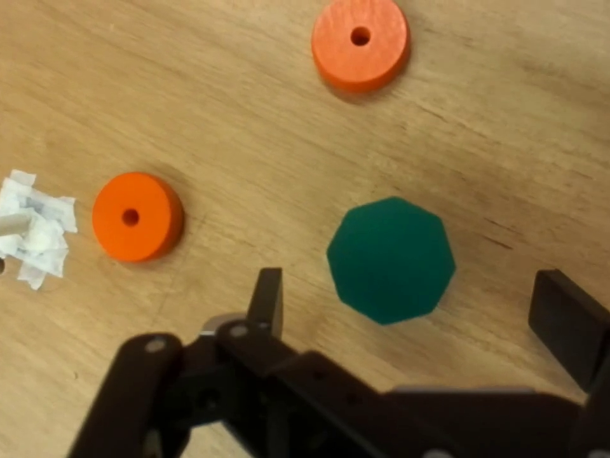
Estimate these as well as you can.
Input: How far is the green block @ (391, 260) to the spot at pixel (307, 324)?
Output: roughly 5.8 cm
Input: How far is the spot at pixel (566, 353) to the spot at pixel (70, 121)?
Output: roughly 21.1 cm
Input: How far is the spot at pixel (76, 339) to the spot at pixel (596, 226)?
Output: roughly 21.1 cm
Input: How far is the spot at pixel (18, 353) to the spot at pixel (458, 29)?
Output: roughly 22.8 cm
